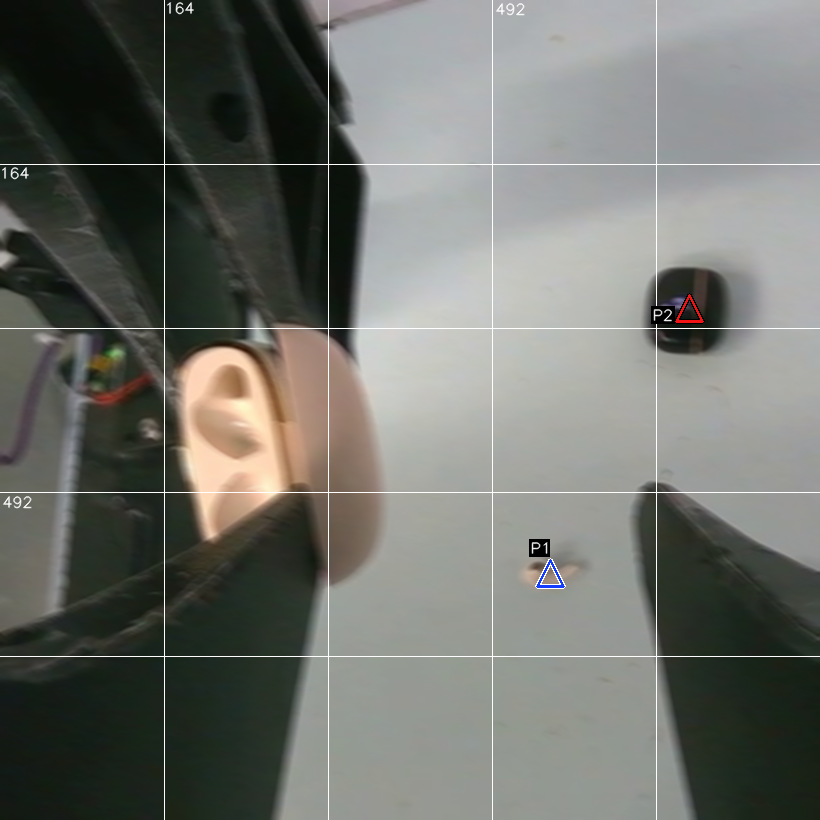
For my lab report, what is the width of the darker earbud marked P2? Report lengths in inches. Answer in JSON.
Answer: {"answer_in": 1.8}
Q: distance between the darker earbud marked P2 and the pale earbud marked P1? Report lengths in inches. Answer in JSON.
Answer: {"answer_in": 6.8}
